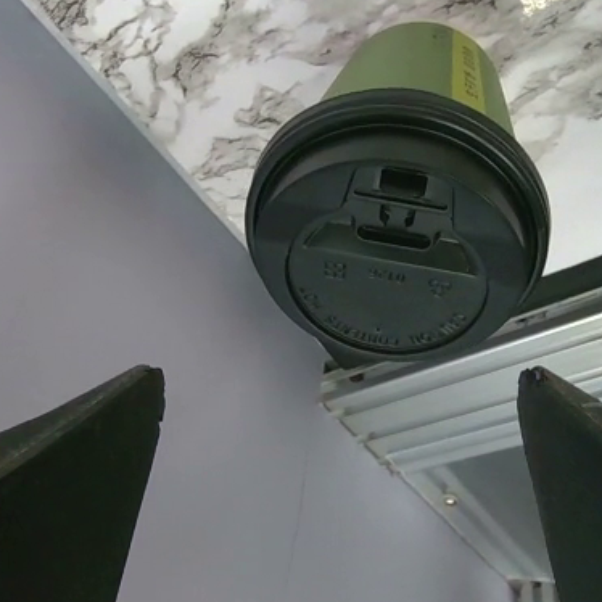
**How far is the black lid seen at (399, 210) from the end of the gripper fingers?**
around 4.6 centimeters

